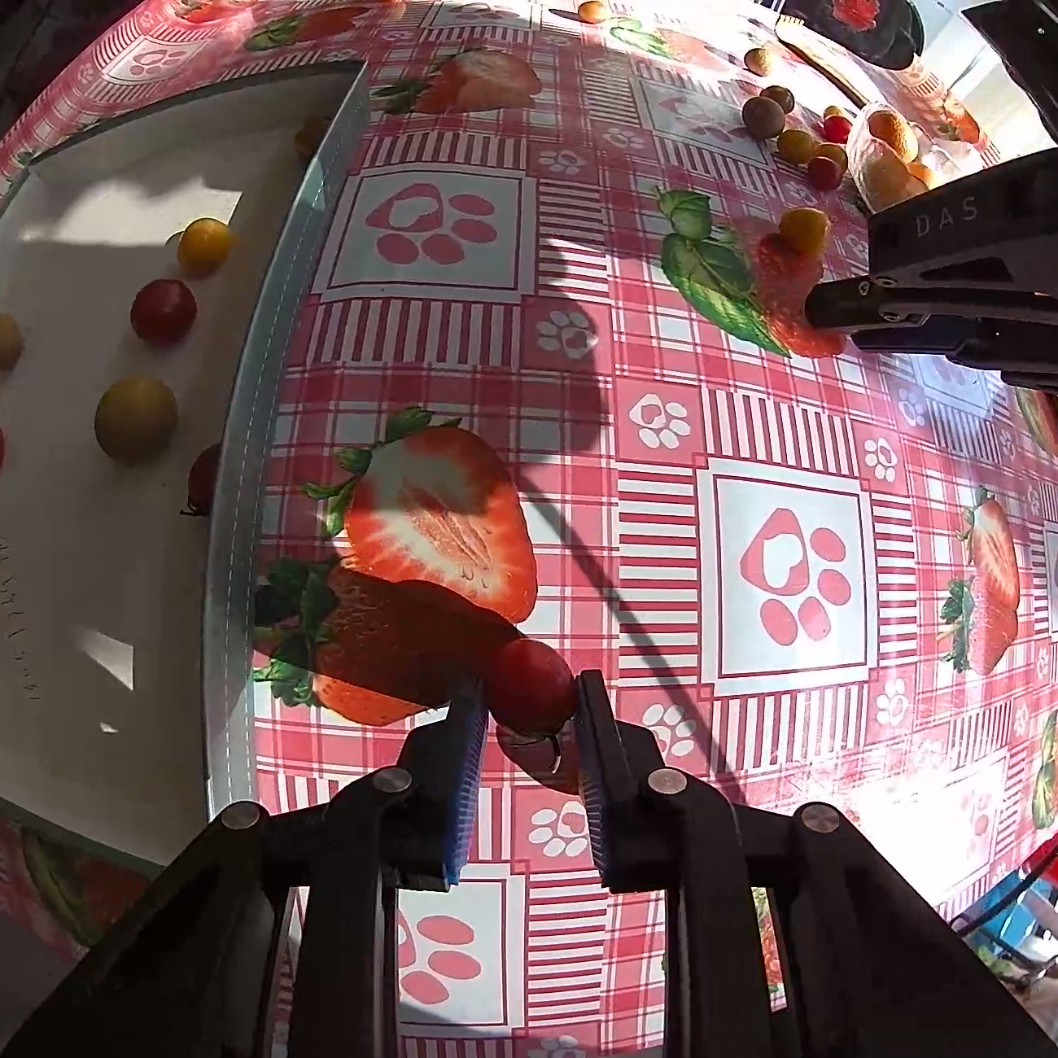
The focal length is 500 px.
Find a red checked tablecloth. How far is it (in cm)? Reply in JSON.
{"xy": [690, 489], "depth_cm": 15.0}
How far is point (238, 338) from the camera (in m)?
0.13
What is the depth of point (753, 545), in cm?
15.0
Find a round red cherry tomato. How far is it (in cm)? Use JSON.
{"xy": [533, 684], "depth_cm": 10.9}
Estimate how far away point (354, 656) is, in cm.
13.1
